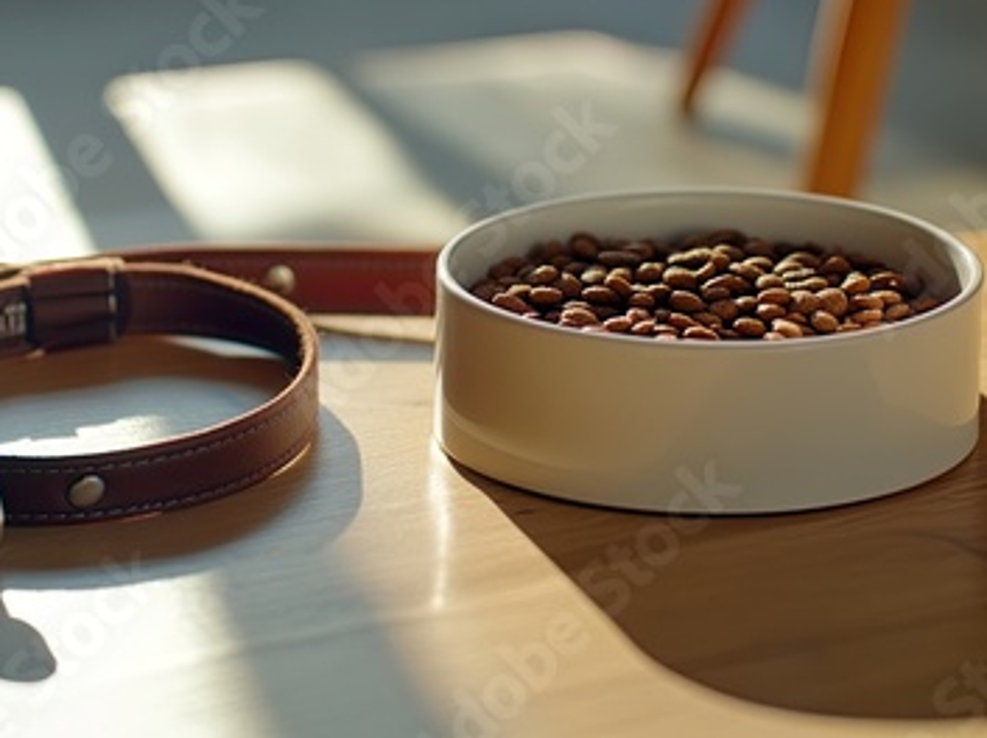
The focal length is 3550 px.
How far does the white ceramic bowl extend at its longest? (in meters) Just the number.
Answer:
0.147
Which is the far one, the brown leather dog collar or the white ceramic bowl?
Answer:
brown leather dog collar
